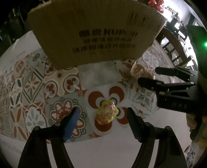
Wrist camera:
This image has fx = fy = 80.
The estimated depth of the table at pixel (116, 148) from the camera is 5.0 inches.
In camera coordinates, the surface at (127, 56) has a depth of 7.4 inches.
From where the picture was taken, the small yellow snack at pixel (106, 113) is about 5.3 inches away.
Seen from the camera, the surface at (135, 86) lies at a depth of 7.0 inches.
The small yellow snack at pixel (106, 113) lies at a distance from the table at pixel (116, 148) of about 3.2 inches.
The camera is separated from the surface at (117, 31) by 4.1 inches.
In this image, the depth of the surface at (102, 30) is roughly 3.8 inches.
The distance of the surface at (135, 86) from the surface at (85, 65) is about 5.0 inches.
